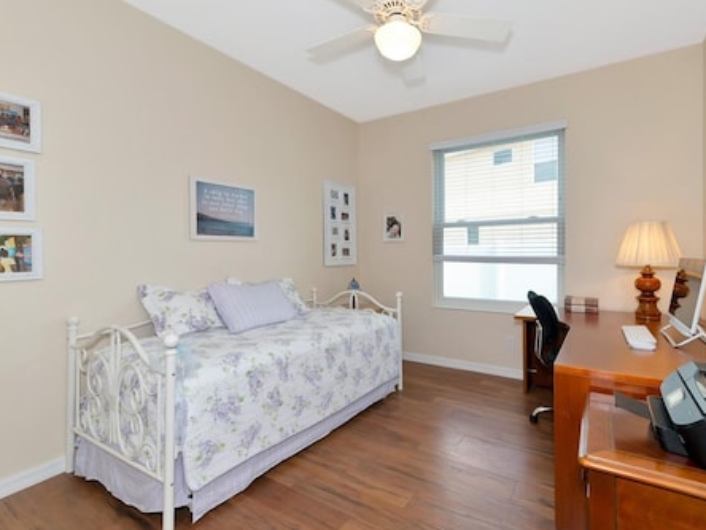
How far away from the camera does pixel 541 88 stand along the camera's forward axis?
9.37ft

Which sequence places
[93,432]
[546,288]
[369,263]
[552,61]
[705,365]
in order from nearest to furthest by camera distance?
[705,365] < [93,432] < [552,61] < [546,288] < [369,263]

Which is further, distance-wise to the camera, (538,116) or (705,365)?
(538,116)

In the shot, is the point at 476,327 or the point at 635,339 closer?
the point at 635,339

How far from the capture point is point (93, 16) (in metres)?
2.16

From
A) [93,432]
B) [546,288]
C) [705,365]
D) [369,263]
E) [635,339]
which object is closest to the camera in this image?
[705,365]

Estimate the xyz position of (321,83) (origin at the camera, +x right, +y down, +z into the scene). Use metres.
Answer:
(-0.24, -1.64, 3.16)

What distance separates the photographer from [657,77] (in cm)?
234

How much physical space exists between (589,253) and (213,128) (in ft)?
10.2

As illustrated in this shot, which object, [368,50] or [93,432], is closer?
[93,432]

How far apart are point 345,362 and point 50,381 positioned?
5.11 feet

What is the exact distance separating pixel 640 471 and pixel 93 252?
103 inches

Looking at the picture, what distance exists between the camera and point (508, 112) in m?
3.04

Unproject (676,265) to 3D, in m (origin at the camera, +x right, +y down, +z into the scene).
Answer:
(2.24, 0.00, 2.22)

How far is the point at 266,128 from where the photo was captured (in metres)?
3.14

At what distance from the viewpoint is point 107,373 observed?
6.44 feet

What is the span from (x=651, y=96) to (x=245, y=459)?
3.56 meters

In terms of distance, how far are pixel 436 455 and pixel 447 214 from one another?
219 cm

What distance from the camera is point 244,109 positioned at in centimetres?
296

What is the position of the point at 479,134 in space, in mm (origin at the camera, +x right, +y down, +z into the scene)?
(1225, -1247, 3204)

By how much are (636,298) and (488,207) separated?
139 cm

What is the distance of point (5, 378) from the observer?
2023 mm

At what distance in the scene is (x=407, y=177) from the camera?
12.2ft
